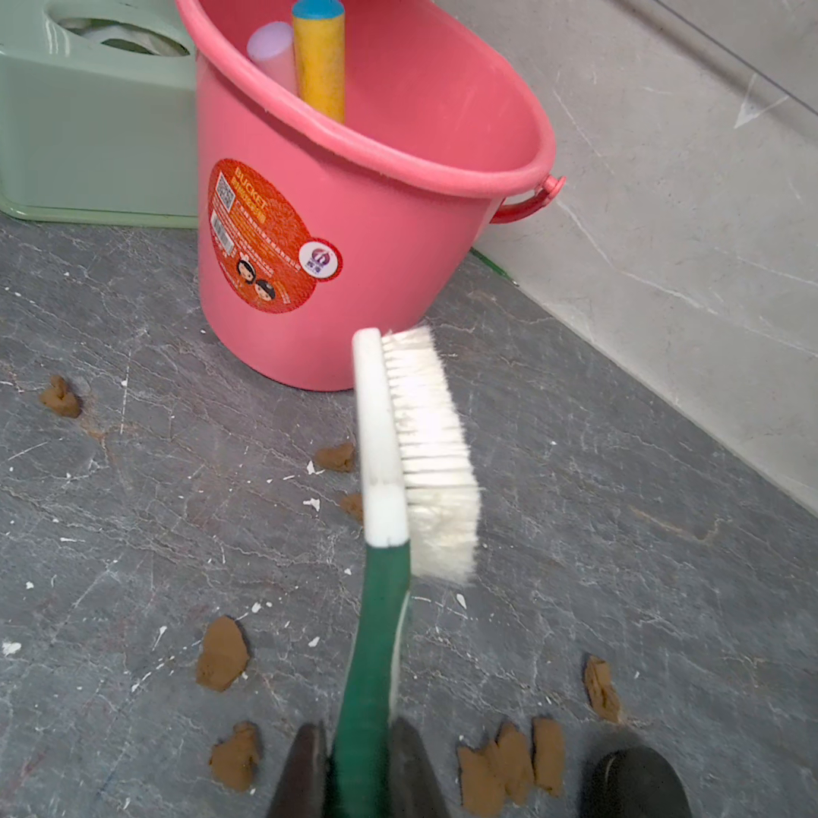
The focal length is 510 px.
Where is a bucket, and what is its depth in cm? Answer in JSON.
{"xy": [344, 216], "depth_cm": 24.7}
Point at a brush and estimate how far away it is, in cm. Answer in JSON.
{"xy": [420, 488], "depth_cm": 12.1}
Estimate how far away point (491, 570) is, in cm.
35.0
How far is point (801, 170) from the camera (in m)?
0.416
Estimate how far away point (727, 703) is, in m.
0.364
